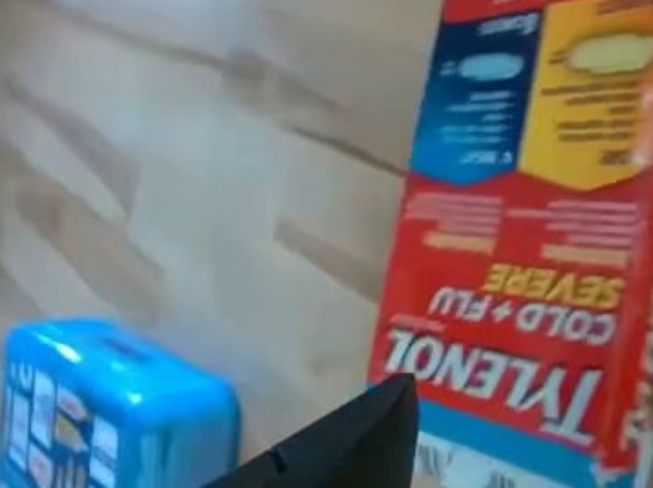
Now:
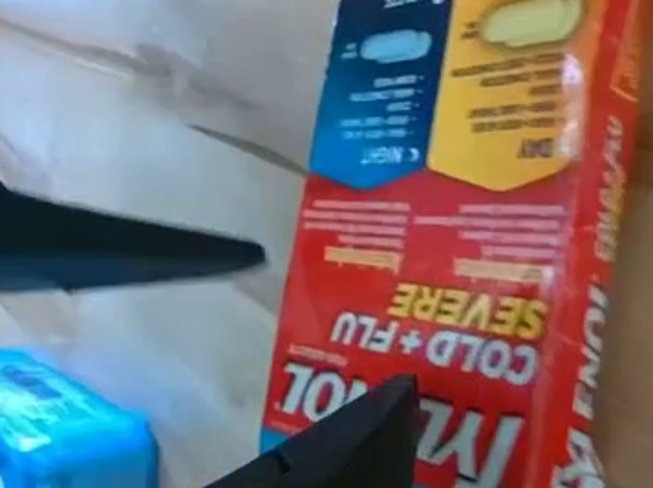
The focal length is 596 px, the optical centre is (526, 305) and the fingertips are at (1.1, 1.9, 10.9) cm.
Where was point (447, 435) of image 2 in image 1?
[534, 387]
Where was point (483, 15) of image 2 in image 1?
[569, 45]
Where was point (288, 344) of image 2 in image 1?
[391, 314]
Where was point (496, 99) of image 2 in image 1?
[580, 115]
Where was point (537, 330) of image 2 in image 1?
[615, 302]
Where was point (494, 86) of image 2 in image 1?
[578, 105]
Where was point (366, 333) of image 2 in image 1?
[463, 304]
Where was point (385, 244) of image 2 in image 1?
[480, 231]
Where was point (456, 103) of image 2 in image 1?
[544, 117]
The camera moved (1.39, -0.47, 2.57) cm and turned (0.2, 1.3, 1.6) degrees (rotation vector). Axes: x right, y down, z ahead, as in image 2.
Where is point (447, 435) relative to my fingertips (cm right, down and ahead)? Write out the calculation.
In image 1: (534, 387)
Lens distortion: small
With the camera's turn undone = (534, 387) rotated by (-0.2, -1.3, -1.6) degrees = (523, 389)
Disparity in x = 523 − 447 = 76 px
Pixels from centre = 523 − 526 = -3 px
Depth = (focal length × move right − pixels from centre × move ahead) / disparity = (596 × 1.39 − (-3) × 2.57) / 76 = (828.44 − (-7.71)) / 76 = 836.15 / 76 = 11.0 cm
Right of the camera = (x − centre x) × depth / focal length = (447 − 526) × 11.0 / 596 = -1.5 cm
Down from the camera = (y − centre y) × depth / focal length = (435 − 305) × 11.0 / 596 = 2.4 cm
Offset = (right, down, depth) − fingertips = (-1.5, 2.4, 11.0) − (1.1, 1.9, 10.9) = (-2.6, 0.5, 0.1) cm
Is that point where the fingertips would close? maybe
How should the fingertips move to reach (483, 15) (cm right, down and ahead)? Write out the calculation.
In image 1: (569, 45)
Lens distortion: small
With the camera's turn undone = (569, 45) rotated by (-0.2, -1.3, -1.6) degrees = (548, 47)
Disparity in x = 548 − 483 = 65 px
Pixels from centre = 548 − 526 = 22 px
Depth = (focal length × move right − pixels from centre × move ahead) / disparity = (596 × 1.39 − 22 × 2.57) / 65 = (828.44 − 56.54) / 65 = 771.9 / 65 = 11.9 cm
Right of the camera = (x − centre x) × depth / focal length = (483 − 526) × 11.9 / 596 = -0.9 cm
Down from the camera = (y − centre y) × depth / focal length = (15 − 305) × 11.9 / 596 = -5.8 cm
Offset = (right, down, depth) − fingertips = (-0.9, -5.8, 11.9) − (1.1, 1.9, 10.9) = (-2.0, -7.7, 1.0) cm
Is that point where the fingertips would close? no
